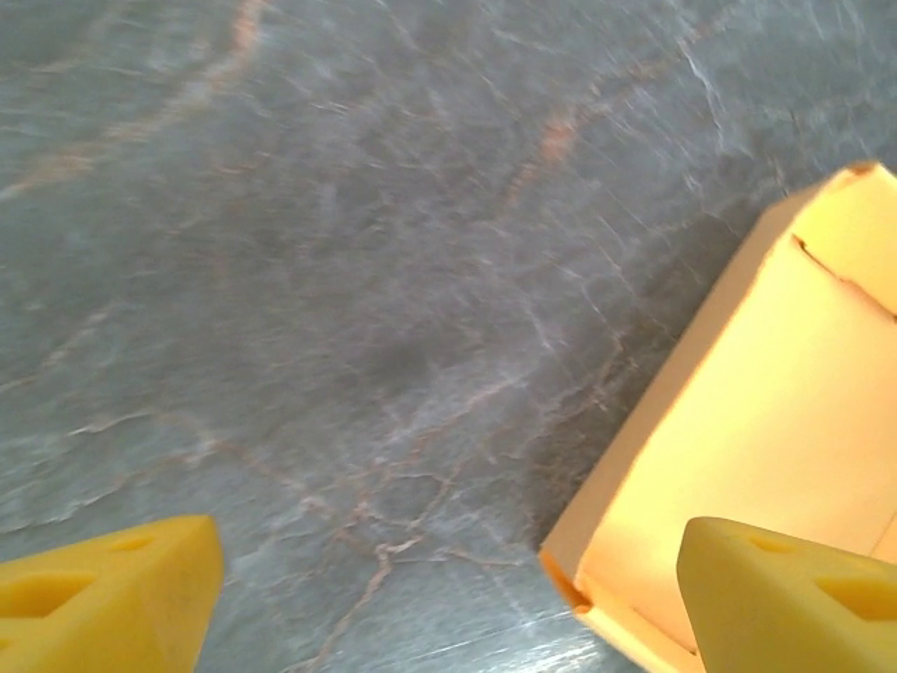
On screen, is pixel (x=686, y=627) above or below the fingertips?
below
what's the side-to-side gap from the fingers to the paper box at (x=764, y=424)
11.2 cm to the right
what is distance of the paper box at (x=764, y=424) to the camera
~19.4 cm
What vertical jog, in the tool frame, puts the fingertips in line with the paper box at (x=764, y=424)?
4.0 cm down
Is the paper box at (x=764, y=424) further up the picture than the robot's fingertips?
yes
